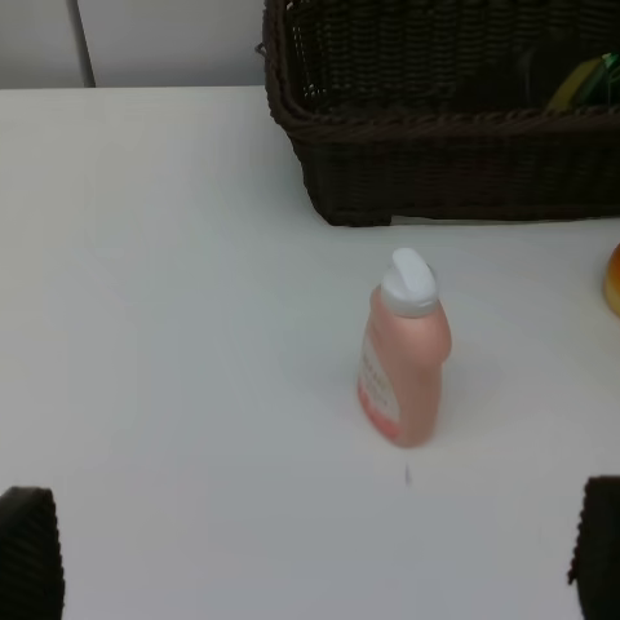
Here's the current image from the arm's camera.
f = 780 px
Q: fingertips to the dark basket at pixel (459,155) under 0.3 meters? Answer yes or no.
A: no
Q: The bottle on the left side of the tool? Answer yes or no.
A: no
